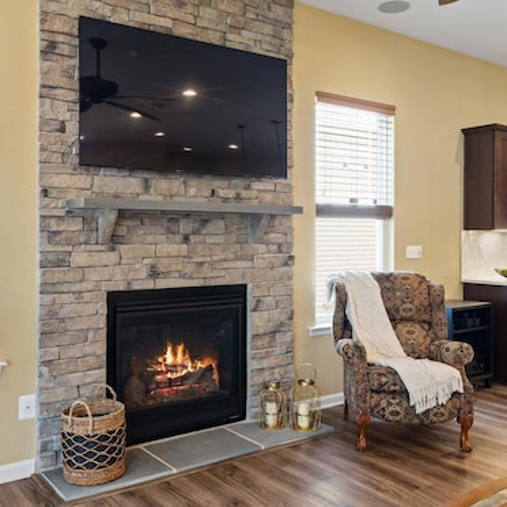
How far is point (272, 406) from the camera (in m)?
3.912
